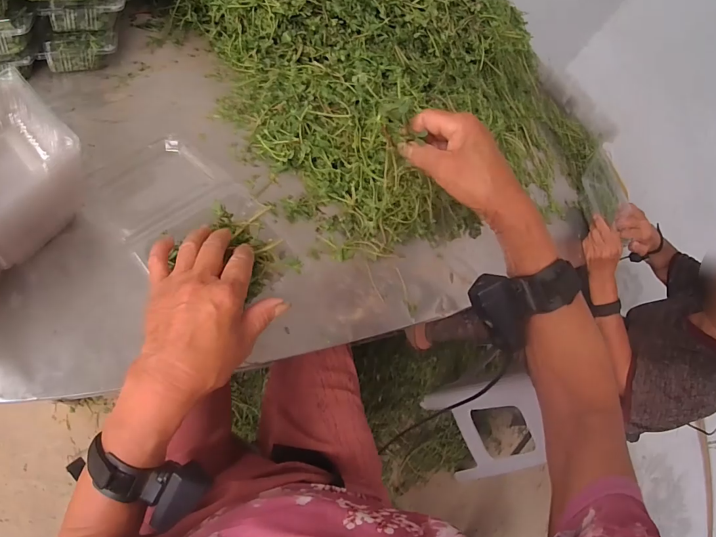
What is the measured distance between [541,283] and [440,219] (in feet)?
0.782

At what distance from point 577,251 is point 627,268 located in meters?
1.204

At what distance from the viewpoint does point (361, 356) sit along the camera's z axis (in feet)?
3.955

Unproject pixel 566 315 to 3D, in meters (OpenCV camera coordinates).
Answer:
(0.184, 0.042, 0.316)

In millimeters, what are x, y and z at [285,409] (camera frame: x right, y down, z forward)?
(-97, 201, 542)

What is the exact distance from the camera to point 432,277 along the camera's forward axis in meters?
0.501

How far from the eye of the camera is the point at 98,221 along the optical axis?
34.8cm

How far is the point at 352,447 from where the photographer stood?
0.498 metres

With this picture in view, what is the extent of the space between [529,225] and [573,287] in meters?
0.066

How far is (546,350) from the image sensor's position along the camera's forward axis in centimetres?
32.9

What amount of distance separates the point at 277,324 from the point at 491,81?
631 millimetres

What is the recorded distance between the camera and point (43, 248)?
0.315 meters

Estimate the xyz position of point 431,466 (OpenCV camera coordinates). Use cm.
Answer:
(27.1, 65.4, 122.4)

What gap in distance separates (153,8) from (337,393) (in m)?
0.673

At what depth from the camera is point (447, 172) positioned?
0.318m

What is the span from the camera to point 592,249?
67.4cm

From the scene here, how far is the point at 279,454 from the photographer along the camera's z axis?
49.9cm
